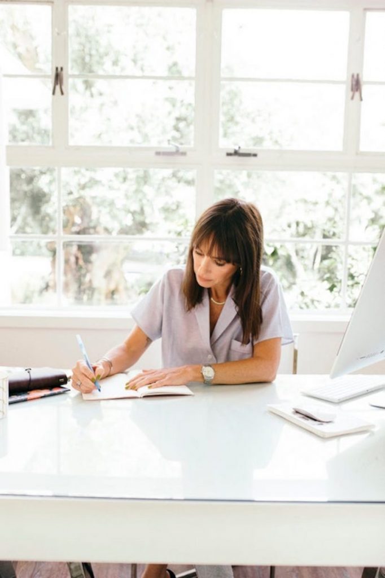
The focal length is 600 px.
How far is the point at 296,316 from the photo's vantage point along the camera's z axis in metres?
2.99

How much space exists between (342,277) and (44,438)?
212cm

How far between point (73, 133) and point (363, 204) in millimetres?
1499

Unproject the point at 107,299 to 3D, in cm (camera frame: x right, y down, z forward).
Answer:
(-43, 5, 306)

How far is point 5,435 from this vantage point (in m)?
1.28

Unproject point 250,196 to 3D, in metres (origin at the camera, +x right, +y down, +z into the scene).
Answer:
(0.29, -0.47, 3.01)

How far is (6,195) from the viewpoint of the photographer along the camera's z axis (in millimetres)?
2947

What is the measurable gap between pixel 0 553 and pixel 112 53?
2.51 m

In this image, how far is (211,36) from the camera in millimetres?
2881

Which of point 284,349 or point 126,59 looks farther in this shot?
point 126,59

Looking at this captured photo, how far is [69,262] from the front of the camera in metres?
3.04

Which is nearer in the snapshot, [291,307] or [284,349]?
[284,349]

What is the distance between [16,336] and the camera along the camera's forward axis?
9.54 ft

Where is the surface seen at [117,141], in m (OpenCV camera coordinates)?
(-0.37, -0.73, 2.96)

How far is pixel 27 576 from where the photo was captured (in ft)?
6.47

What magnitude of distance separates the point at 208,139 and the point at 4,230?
3.56ft

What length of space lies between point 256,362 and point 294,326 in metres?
1.12

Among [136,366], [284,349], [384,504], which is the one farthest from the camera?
[136,366]

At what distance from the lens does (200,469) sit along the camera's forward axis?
3.61 ft

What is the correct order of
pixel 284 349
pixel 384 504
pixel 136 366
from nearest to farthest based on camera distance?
1. pixel 384 504
2. pixel 284 349
3. pixel 136 366

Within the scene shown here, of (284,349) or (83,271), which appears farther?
(83,271)

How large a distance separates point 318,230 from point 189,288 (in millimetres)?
1324
